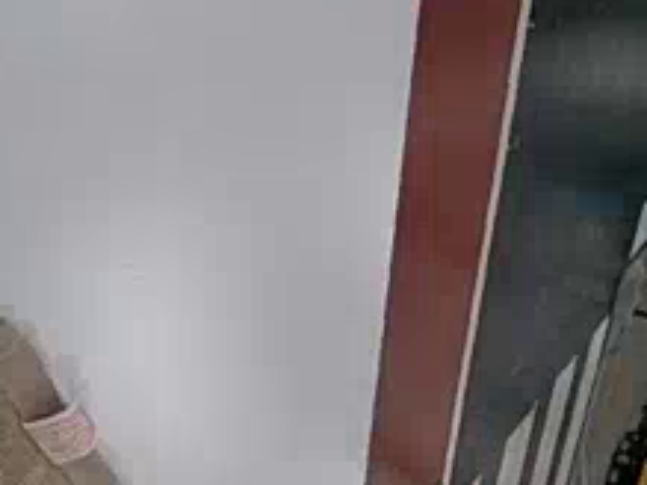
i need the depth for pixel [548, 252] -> Roughly 413.5 cm from the viewpoint.
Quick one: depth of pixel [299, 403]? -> Somewhere near 39.2 cm.
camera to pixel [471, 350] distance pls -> Maybe 338.6 cm.
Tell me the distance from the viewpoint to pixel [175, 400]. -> I'd say 30.1 cm.
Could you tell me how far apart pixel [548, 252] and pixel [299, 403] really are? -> About 397.6 cm, straight-line.
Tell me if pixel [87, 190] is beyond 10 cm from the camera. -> yes
